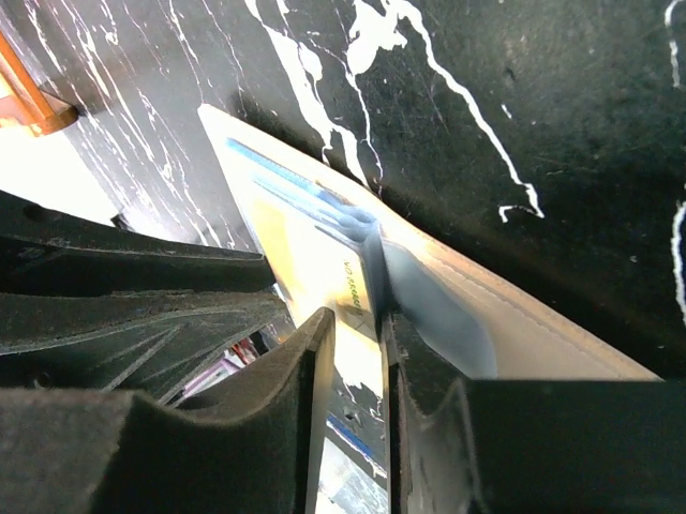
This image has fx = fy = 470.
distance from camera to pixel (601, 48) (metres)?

0.058

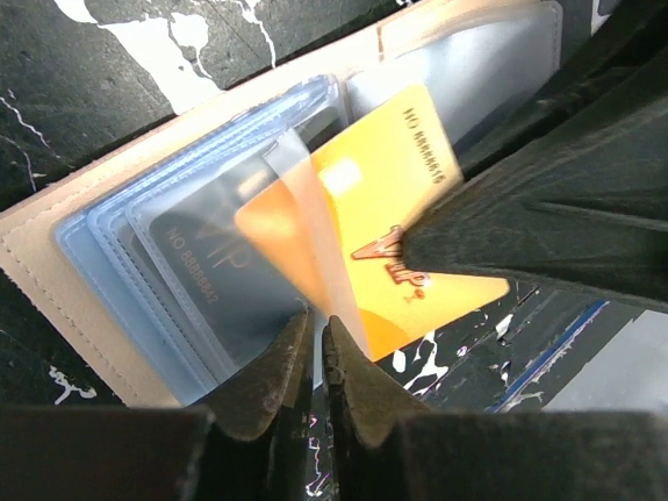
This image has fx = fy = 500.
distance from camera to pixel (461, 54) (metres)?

0.147

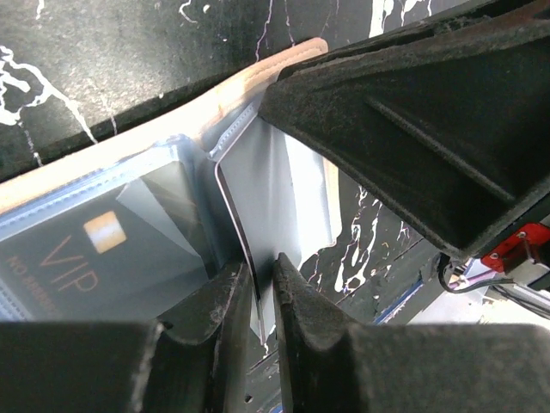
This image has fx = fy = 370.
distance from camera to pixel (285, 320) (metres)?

0.079

